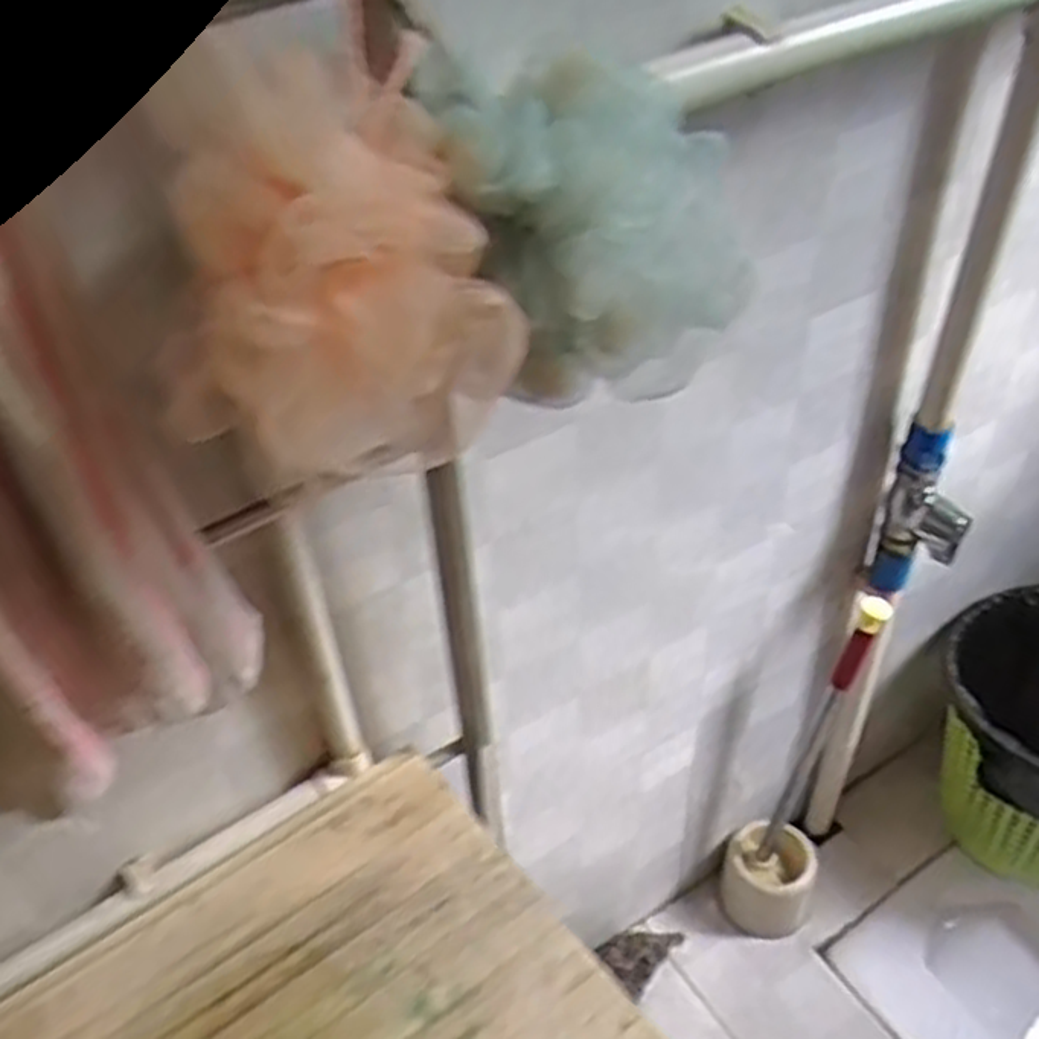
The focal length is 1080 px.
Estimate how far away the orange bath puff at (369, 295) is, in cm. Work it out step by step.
Edges: (302, 52), (302, 481)
Physical size ~ 17.6 cm
Apparent size = 481 - 52 = 429 px
Distance = focal length * physical size / apparent size = 1080 * 17.6 / 429 = 44.3 cm
